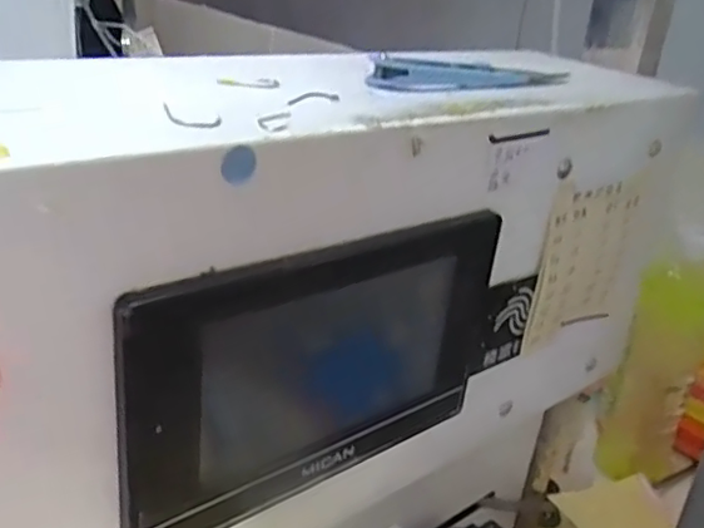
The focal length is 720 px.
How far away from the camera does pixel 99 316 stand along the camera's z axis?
0.537 feet

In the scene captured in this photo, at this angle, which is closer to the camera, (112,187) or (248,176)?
(112,187)

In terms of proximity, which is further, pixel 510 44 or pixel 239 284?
pixel 510 44

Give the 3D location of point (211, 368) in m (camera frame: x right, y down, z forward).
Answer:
(-0.037, 0.027, 0.188)

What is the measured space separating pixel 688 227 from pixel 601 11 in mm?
196

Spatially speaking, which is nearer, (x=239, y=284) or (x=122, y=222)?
(x=122, y=222)

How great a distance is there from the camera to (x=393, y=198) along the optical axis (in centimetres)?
21.3

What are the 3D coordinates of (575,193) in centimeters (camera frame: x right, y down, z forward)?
(8.8, -2.8, 28.2)

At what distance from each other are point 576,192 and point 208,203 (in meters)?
0.17

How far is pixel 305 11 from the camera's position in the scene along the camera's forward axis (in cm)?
97.0

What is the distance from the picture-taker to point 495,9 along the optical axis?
0.74m

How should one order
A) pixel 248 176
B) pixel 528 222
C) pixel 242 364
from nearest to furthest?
pixel 248 176 → pixel 242 364 → pixel 528 222

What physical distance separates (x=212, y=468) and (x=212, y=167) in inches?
3.40

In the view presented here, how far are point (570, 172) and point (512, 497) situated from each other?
24.9cm

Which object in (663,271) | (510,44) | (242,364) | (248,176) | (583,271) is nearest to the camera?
(248,176)

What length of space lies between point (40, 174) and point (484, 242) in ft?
0.49

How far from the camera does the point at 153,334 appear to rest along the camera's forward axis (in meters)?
0.17

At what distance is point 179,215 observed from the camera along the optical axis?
0.17 m

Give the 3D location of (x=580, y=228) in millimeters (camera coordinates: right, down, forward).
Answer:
(93, -14, 291)

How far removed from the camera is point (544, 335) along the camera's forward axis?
0.30 metres

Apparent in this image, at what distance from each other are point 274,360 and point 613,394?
0.41 metres

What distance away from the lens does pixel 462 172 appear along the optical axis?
0.23 m

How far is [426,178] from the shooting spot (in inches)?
8.67
